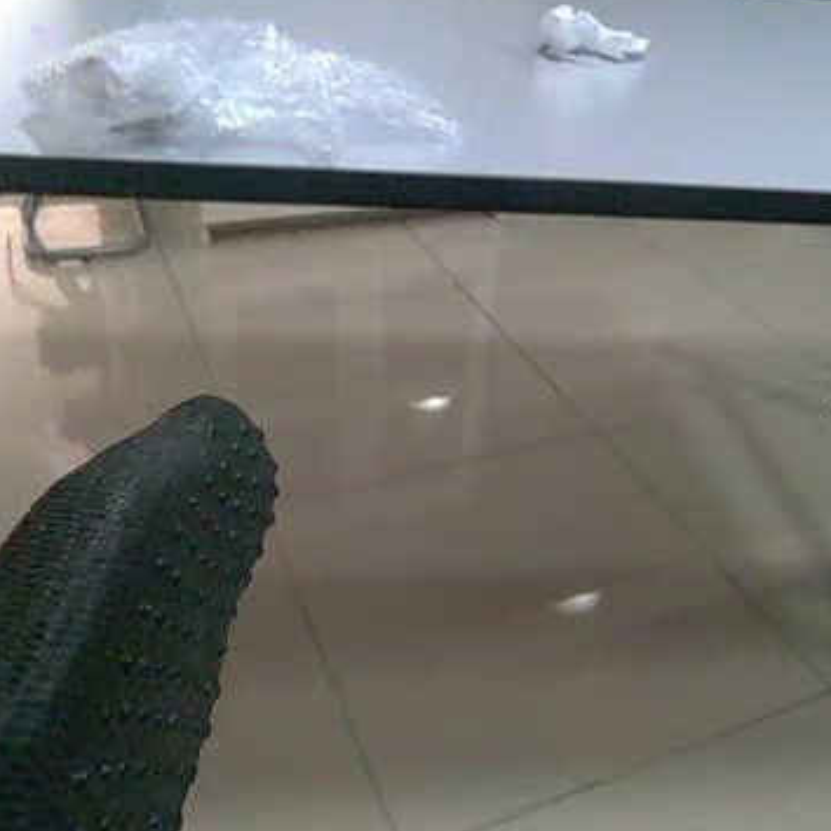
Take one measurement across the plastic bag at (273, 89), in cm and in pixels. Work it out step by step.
Real span ≈ 20.5 cm
Opposite edges: (34, 77), (432, 98)
Span in pixels = √((432 - 34)² + (98 - 77)²) = 399 px
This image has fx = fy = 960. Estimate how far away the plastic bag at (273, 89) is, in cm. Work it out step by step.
Depth = focal length · real span / span in pixels = 960 · 20.5 / 399 = 49.3 cm
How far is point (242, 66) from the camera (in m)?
0.498
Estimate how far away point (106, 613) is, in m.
0.062
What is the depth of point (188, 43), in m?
0.499
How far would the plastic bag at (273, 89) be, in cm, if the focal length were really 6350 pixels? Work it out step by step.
Depth = focal length · real span / span in pixels = 6350 · 20.5 / 399 = 326.3 cm
